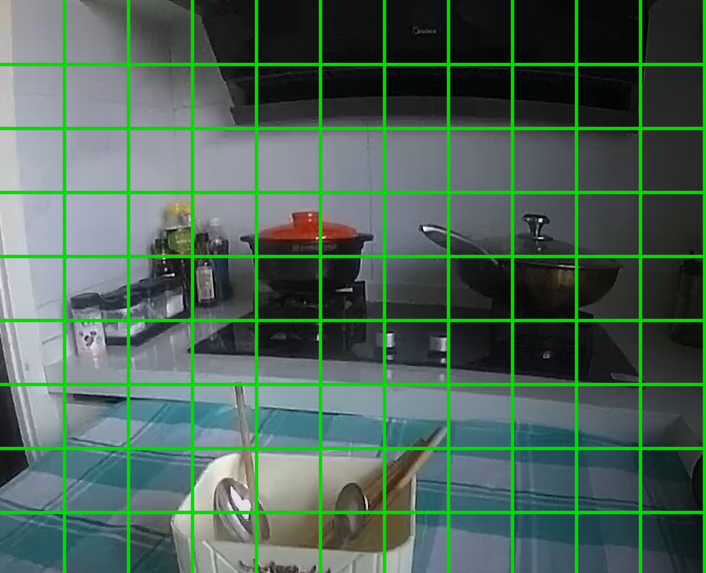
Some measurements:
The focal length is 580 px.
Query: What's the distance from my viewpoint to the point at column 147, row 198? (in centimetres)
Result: 127.7
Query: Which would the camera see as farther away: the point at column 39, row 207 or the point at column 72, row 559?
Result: point at column 39, row 207
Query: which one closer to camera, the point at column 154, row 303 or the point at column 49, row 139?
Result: point at column 49, row 139
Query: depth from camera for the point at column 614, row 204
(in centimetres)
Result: 121.6
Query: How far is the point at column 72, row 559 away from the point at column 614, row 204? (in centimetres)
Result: 122.9
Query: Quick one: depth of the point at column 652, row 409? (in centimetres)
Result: 72.2
